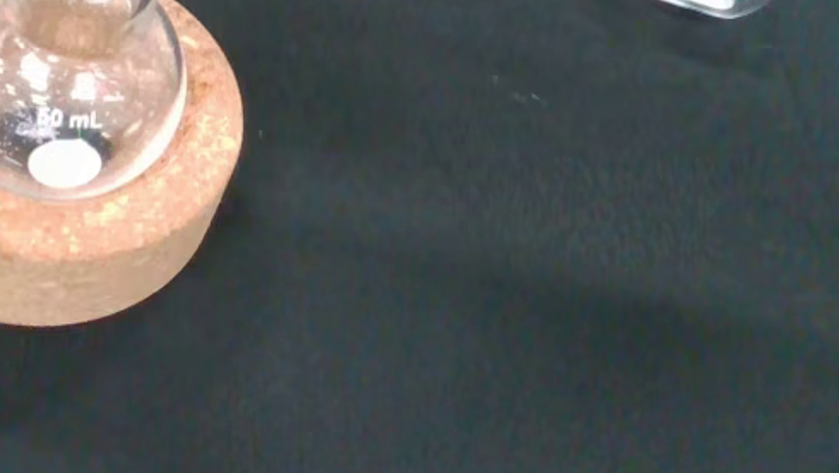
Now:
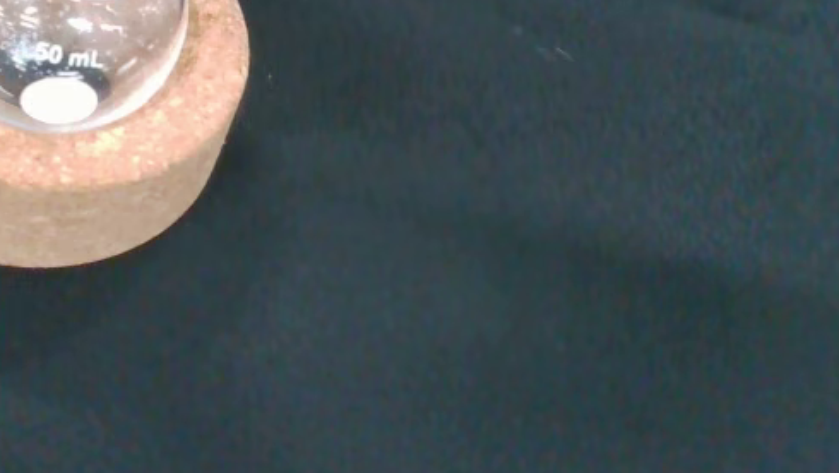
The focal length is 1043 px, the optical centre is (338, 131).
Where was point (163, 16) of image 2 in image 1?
[161, 83]
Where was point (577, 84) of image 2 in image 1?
[551, 129]
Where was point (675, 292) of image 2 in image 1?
[644, 330]
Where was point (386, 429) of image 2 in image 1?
[373, 470]
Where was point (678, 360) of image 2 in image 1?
[647, 396]
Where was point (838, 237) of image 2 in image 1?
[798, 272]
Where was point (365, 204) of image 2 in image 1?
[351, 253]
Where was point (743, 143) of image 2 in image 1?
[709, 182]
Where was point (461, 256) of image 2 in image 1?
[442, 301]
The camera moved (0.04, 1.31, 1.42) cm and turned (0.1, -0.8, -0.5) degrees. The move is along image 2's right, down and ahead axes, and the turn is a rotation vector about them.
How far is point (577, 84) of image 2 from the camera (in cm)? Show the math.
Same point in image 1: (551, 129)
Lens distortion: small
Without the rotation = (551, 129) rotated by (-0.1, 0.8, 0.5) degrees = (566, 133)
Shift in y = 133 − 84 = 49 px
Pixels from centre = 133 − 131 = 2 px
Depth = (focal length × move down − pixels from centre × move ahead) ÷ shift = (1043 × 1.31 − 2 × 1.42) ÷ 49 = (1366.33 − 2.84) ÷ 49 = 1363.49 ÷ 49 = 27.8 cm
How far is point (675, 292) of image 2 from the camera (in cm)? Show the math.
Same point in image 1: (644, 330)
Lens distortion: small
Without the rotation = (644, 330) rotated by (-0.1, 0.8, 0.5) degrees = (658, 335)
Shift in y = 335 − 292 = 43 px
Pixels from centre = 335 − 131 = 204 px
Depth = (focal length × move down − pixels from centre × move ahead) ÷ shift = (1043 × 1.31 − 204 × 1.42) ÷ 43 = (1366.33 − 289.68) ÷ 43 = 1076.65 ÷ 43 = 25.0 cm
